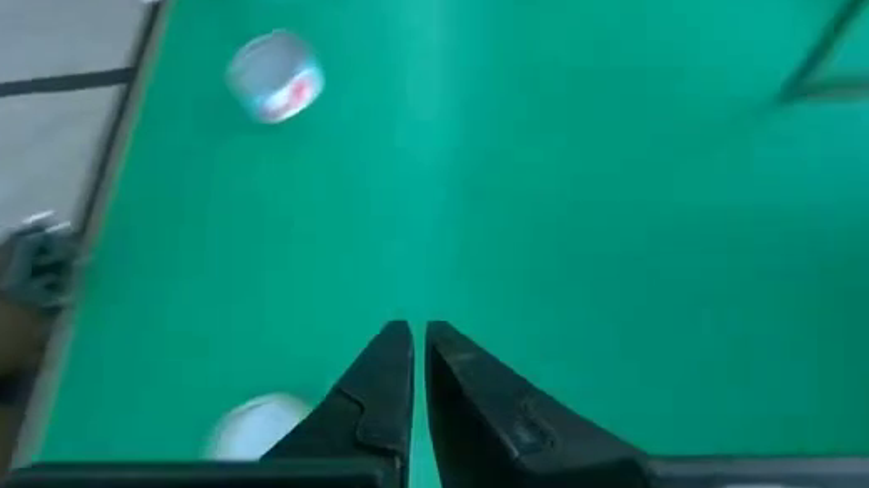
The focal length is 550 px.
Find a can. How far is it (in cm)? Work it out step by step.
Location: (273, 71)
Edge pixels: (241, 100), (309, 51)
Apparent size = √((309 − 241)² + (100 − 51)²) = 84 px
True size ≈ 6.8 cm
Distance from the camera = focal length × true size / apparent size = 550 × 6.8 / 84 = 44.5 cm
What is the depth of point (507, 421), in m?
0.067
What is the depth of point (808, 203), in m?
0.332
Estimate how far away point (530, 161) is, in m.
0.386
